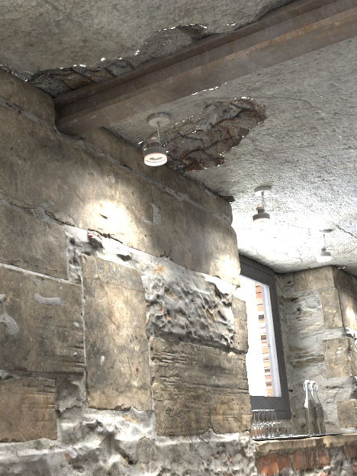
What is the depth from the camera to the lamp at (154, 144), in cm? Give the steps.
Edges: (158, 112), (154, 166)
Real span across the view ≈ 18.1 cm
Span in the image = sqrt((158 - 154)^2 + (166 - 112)^2) = 54 px
Focal length ≈ 680 px
Depth = focal length * real span / span in the image = 680 * 18.1 / 54 = 227.9 cm
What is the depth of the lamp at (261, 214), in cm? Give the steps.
Edges: (262, 185), (261, 229)
Real span across the view ≈ 19.5 cm
Span in the image = sqrt((262 - 261)^2 + (229 - 185)^2) = 44 px
Depth = focal length * real span / span in the image = 680 * 19.5 / 44 = 301.4 cm
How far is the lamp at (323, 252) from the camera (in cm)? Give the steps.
Edges: (326, 229), (323, 262)
Real span across the view ≈ 18.2 cm
Span in the image = sqrt((326 - 323)^2 + (262 - 229)^2) = 33 px
Depth = focal length * real span / span in the image = 680 * 18.2 / 33 = 375.0 cm
